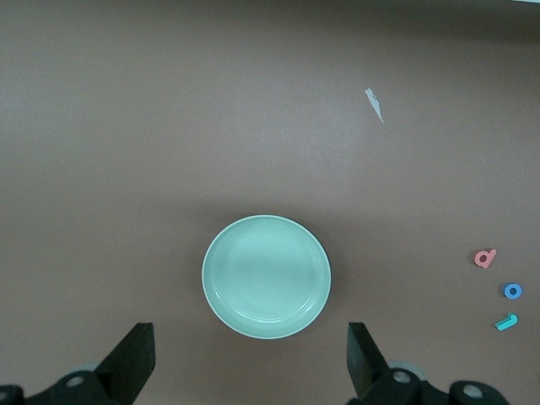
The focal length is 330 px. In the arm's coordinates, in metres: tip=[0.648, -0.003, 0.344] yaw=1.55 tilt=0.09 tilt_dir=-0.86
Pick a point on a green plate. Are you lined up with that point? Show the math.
Green plate: pixel (265, 266)
Spot straight below the gripper: (281, 211)
Gap right in the picture ≈ -0.027 m
Gap up in the picture ≈ -0.086 m
Picture right, in the arm's axes = (cos(yaw), sin(yaw)) = (cos(1.55), sin(1.55)) = (0.021, 1.000)
Picture up, in the arm's axes = (-sin(yaw), cos(yaw)) = (-1.000, 0.021)
Move = gap right × picture right + gap up × picture up = -0.027 × (0.021, 1.000) + (-0.086) × (-1.000, 0.021) = (0.085, -0.029) m
New position = tip + move = (0.648, -0.003) + (0.085, -0.029) = (0.733, -0.032) m
Distance to move = √(0.085² + (-0.029)²) = 0.090 m
Lined up (within 0.02 m)? 0.090 ≥ 0.02, so no
